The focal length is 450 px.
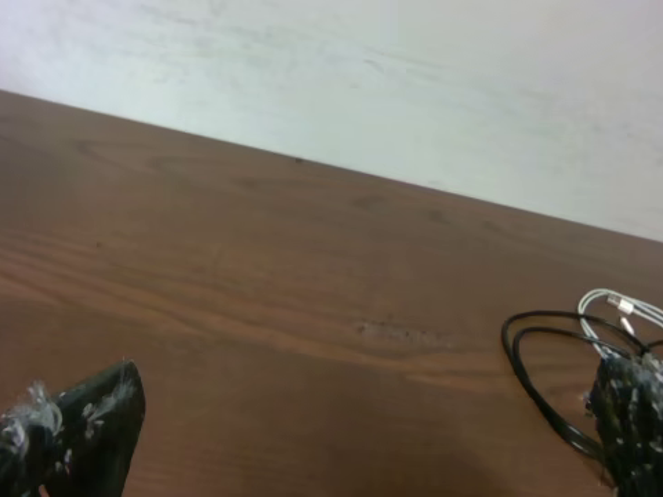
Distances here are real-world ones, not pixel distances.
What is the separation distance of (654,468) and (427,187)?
22.20 inches

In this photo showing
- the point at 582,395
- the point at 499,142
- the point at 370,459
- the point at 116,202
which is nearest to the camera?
the point at 370,459

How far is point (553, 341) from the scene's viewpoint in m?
0.39

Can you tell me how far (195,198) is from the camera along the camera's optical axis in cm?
48.3

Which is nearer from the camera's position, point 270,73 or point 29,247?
point 29,247

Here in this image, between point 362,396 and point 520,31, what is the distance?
17.92 inches

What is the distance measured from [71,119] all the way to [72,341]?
0.40 metres

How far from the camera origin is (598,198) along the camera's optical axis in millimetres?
602

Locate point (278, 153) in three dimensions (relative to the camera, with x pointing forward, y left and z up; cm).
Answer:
(61.8, 7.1, 12.9)

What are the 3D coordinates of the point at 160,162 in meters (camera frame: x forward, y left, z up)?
(0.534, 0.198, 0.101)

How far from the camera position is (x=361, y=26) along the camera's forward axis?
0.53 metres

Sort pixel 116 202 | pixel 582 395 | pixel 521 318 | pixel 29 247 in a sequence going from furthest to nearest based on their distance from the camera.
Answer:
pixel 116 202 → pixel 521 318 → pixel 29 247 → pixel 582 395

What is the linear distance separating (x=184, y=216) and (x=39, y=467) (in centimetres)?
39.9

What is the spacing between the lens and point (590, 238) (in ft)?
1.93

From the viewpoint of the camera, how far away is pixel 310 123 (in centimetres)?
59.5

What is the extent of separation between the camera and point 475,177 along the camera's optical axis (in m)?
0.61

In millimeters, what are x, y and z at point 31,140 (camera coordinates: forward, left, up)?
(520, 337, 122)

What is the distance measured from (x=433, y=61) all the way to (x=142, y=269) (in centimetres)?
40.4

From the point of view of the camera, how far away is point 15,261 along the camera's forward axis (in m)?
0.35

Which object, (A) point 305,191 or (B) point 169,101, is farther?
(B) point 169,101

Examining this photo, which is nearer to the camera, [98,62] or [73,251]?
[73,251]

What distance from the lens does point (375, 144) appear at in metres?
0.60

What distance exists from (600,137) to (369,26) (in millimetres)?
328
